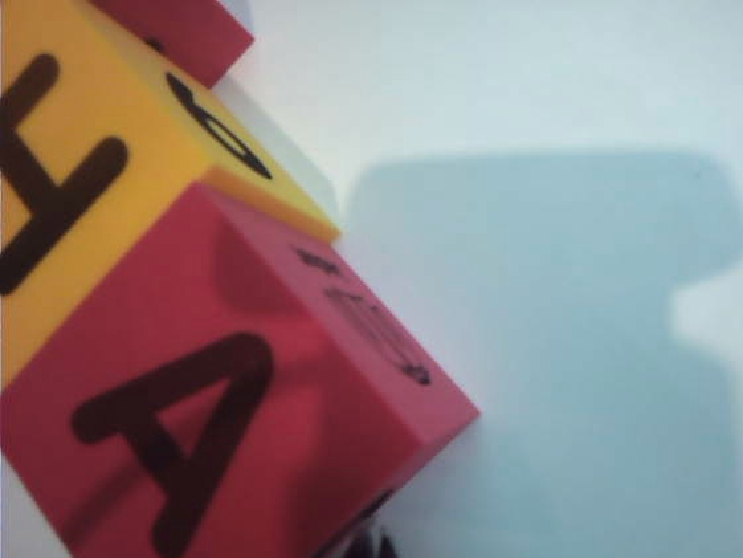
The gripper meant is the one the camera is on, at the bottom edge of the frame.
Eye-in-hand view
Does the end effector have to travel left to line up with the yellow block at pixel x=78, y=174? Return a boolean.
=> true
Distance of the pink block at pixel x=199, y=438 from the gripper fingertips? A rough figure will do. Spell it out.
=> three centimetres
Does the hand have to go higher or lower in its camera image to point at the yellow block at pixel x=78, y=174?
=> up
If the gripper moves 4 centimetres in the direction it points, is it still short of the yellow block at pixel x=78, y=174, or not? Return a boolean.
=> false
